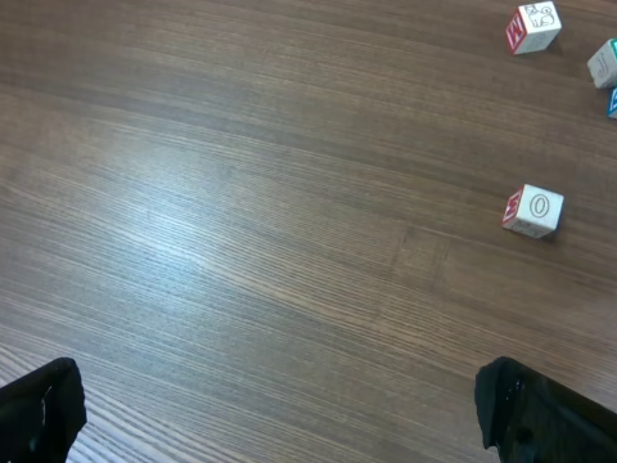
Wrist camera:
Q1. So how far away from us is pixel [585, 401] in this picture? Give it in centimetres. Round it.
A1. 7 centimetres.

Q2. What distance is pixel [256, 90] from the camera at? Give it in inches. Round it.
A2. 16 inches.

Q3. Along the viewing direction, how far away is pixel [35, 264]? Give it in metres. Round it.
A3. 0.36 metres.

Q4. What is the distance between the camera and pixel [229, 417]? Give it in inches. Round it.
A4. 13 inches.

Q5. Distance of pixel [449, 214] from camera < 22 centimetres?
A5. No.

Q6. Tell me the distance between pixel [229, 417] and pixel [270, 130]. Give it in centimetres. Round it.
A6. 25 centimetres.

